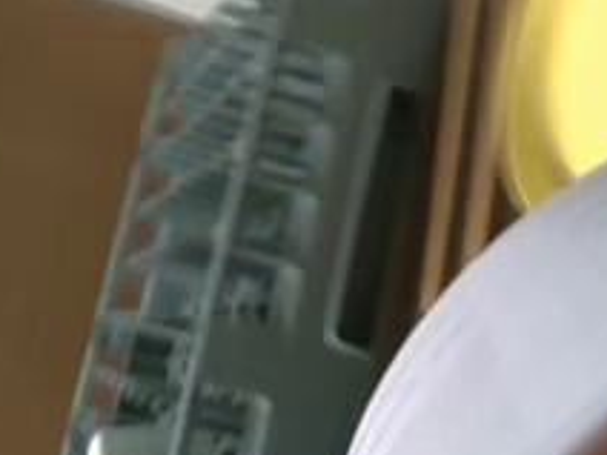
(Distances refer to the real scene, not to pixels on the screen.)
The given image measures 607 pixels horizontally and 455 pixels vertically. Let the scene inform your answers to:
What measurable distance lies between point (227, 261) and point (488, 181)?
140 mm

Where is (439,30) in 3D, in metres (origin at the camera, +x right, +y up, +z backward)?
(0.076, 0.110, -0.520)

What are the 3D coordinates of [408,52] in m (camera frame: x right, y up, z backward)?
(0.058, 0.097, -0.515)

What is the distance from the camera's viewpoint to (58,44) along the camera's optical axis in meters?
1.12

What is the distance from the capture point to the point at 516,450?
0.06 metres

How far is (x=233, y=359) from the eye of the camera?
0.47 m

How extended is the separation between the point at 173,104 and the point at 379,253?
0.51m

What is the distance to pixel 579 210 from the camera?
0.289 ft

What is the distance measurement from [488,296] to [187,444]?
1.305 feet

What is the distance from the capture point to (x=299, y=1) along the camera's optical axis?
19.92 inches

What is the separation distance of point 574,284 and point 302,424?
1.353 ft

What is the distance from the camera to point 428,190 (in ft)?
1.58

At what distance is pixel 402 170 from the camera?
50.5 cm

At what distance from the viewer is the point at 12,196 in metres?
1.09

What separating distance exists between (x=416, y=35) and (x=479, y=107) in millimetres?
85

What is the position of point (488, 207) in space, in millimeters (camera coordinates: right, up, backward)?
(84, 9, -419)

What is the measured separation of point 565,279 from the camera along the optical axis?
0.08 meters
